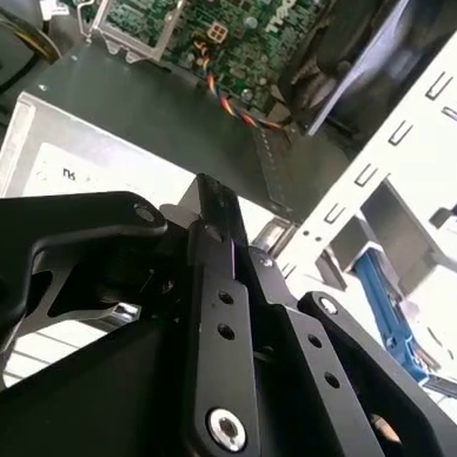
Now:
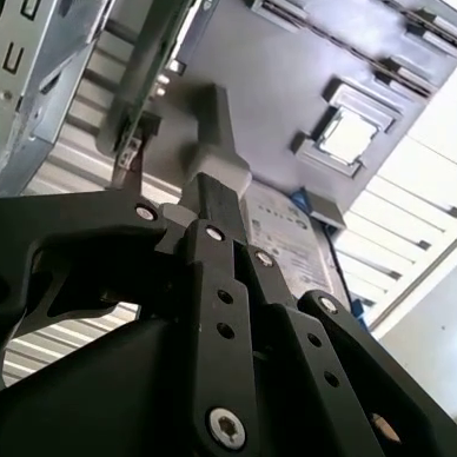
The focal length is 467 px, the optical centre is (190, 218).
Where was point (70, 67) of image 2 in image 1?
hidden
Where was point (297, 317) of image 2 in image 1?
on the gripper
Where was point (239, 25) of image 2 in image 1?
hidden
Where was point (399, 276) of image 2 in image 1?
out of view
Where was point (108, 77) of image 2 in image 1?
hidden
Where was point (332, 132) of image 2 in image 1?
out of view
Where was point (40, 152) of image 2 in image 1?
hidden
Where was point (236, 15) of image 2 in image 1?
hidden
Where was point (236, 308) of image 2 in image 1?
on the gripper
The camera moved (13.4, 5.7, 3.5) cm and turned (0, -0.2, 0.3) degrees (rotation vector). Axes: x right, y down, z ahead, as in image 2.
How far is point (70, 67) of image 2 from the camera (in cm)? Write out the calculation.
Same point in image 1: hidden, so can't triangulate
Estimated depth ≈ 33.7 cm
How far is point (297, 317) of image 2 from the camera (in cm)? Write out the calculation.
Same point in image 1: it moves with the camera, so can't triangulate
Estimated depth ≈ 9.7 cm
